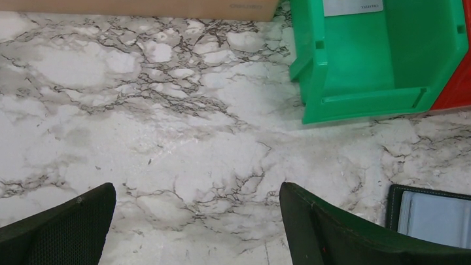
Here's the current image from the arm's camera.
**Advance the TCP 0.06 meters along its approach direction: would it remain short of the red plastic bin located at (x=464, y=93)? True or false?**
true

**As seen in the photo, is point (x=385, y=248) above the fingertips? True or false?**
False.

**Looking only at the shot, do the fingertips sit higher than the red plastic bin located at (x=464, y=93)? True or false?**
False.

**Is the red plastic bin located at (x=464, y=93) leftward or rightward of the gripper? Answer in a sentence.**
The lateral correction needed for the red plastic bin located at (x=464, y=93) is to the right.

